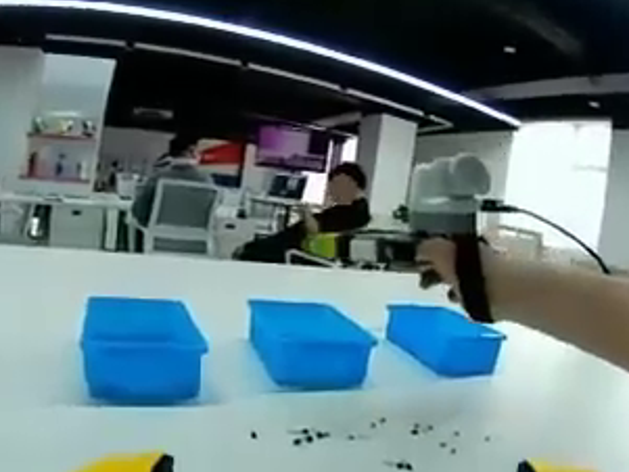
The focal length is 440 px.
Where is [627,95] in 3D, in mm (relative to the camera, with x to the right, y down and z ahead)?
(2888, -1370, 3194)

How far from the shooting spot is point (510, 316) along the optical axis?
334 millimetres

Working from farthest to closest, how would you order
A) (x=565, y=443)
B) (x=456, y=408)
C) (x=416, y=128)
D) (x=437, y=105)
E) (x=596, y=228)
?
(x=416, y=128), (x=437, y=105), (x=596, y=228), (x=456, y=408), (x=565, y=443)

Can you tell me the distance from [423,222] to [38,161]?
159.37 inches

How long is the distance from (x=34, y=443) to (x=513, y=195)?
17.672 feet

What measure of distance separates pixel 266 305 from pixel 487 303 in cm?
31.5

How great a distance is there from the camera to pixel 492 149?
191.36 inches

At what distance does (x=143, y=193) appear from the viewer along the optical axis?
107.29 inches

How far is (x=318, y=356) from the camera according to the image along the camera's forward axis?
1.496 ft

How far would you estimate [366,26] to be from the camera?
3449 millimetres

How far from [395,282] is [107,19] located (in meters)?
4.090

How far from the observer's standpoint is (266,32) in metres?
3.688

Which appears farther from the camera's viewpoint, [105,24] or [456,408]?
[105,24]

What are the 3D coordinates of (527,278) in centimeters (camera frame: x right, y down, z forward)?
(17.1, 3.3, 32.3)

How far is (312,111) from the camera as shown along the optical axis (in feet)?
17.120

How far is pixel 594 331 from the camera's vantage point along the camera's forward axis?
275 mm

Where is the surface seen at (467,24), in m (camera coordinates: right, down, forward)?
(1.188, -1.705, 3.069)

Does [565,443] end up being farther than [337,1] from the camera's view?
No

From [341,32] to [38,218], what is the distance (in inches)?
117.69

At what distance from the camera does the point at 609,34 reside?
2.526 metres

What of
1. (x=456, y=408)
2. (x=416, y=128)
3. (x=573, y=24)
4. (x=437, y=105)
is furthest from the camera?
(x=416, y=128)

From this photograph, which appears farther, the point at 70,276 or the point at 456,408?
the point at 70,276

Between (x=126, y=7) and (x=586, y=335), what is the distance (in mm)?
4046
